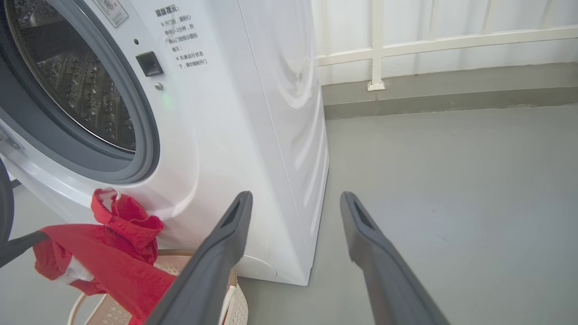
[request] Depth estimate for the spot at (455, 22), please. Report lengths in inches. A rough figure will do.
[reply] 30 inches
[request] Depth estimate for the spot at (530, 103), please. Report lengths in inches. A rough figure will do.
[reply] 29 inches
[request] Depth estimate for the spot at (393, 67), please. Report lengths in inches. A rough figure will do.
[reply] 36 inches
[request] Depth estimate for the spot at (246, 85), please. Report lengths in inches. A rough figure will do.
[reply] 8 inches
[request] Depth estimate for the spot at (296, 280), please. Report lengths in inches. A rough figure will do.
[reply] 16 inches
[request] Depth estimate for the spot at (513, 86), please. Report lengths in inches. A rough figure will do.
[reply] 29 inches
